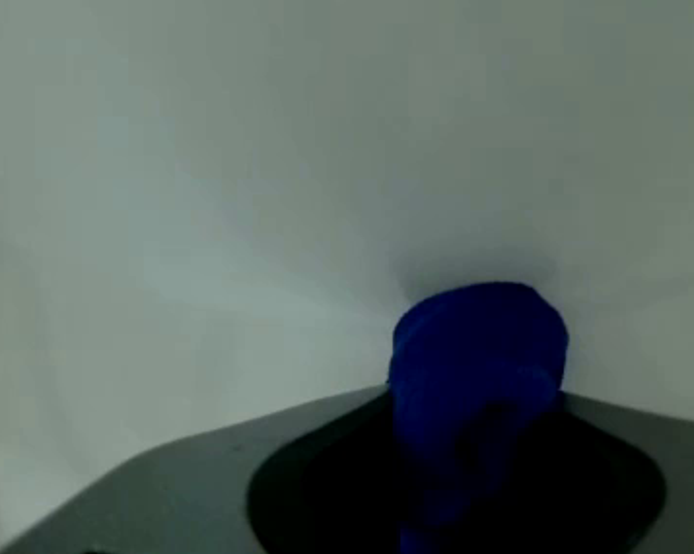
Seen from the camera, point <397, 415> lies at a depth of 8 cm.
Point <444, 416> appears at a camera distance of 8 cm.
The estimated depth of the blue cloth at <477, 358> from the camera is 7 cm.
